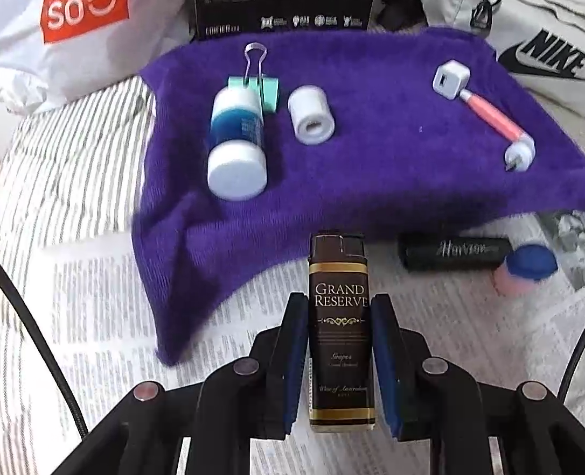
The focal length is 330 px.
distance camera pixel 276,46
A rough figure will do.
0.27 meters

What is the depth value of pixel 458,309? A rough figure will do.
0.17 meters

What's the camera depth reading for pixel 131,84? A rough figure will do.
0.29 meters

